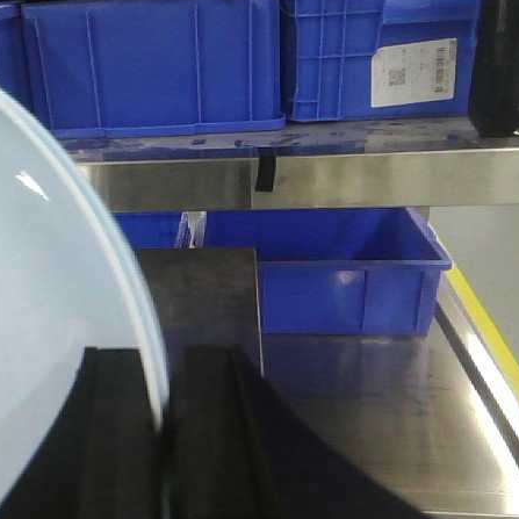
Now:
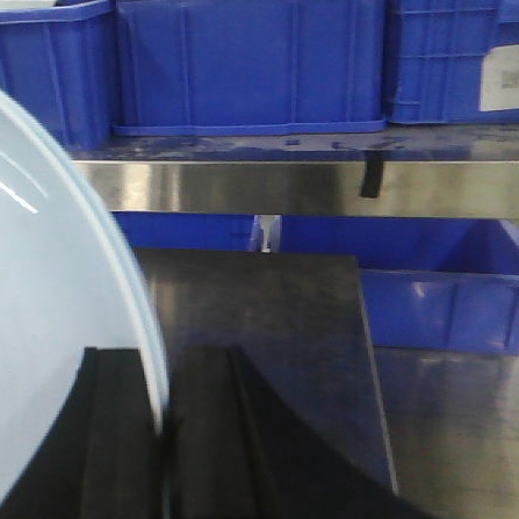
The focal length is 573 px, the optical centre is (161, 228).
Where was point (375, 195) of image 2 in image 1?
[269, 189]
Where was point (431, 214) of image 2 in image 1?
[322, 205]
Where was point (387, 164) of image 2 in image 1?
[278, 159]
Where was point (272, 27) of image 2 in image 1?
[175, 30]
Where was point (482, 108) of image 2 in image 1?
[372, 105]
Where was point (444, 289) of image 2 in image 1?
[358, 277]
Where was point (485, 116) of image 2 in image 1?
[376, 112]
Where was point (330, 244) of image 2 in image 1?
[255, 238]
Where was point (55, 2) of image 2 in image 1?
out of view
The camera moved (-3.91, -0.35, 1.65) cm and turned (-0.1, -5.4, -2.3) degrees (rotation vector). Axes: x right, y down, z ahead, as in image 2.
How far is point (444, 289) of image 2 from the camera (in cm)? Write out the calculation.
In image 1: (358, 277)
Lens distortion: small
With the camera's turn undone = (358, 277) rotated by (0.1, 5.4, 2.3) degrees = (418, 287)
Parallax in x = 418 - 444 = -26 px
Pixels from centre = 418 - 161 = 257 px
Depth = (focal length * move right - pixels from centre * move ahead) / parallax = (573 * (-3.91) - 257 * 1.65) / (-26) = (-2240.43 - 424.05) / (-26) = -2664.48 / (-26) = 102.5 cm
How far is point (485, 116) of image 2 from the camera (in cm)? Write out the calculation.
In image 1: (376, 112)
Lens distortion: small
With the camera's turn undone = (376, 112) rotated by (0.1, 5.4, 2.3) degrees = (445, 116)
Parallax in x = 445 - 485 = -40 px
Pixels from centre = 445 - 161 = 284 px
Depth = (focal length * move right - pixels from centre * move ahead) / parallax = (573 * (-3.91) - 284 * 1.65) / (-40) = (-2240.43 - 468.6) / (-40) = -2709.03 / (-40) = 67.7 cm
